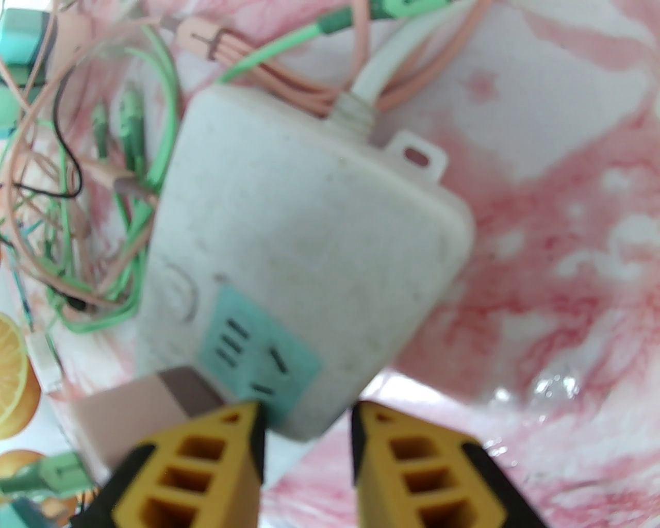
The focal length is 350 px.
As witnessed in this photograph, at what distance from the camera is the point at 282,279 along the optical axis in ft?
0.257

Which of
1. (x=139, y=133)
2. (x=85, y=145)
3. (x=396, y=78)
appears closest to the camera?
(x=396, y=78)

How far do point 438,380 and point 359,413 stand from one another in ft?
0.108

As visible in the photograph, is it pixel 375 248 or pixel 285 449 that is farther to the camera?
pixel 285 449

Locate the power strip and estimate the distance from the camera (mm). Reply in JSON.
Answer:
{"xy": [309, 232], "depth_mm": 72}

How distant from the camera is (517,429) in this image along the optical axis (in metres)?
0.085

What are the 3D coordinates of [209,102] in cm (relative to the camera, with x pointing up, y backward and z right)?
(3.7, -7.7, -2.5)

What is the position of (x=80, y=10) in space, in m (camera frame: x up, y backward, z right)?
(0.188, -0.162, -0.179)

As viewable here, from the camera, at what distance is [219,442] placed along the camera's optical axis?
0.068m

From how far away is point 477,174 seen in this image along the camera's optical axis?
8.0 cm

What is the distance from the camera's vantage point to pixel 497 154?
76mm

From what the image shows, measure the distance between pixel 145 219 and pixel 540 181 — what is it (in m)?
0.148

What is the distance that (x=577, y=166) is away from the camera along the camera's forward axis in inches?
2.56

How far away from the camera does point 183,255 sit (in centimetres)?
9.3

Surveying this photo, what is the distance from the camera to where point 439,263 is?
0.200ft

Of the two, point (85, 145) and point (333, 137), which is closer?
point (333, 137)

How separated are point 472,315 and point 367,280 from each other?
0.041 metres

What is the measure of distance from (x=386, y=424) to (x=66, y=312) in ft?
0.950
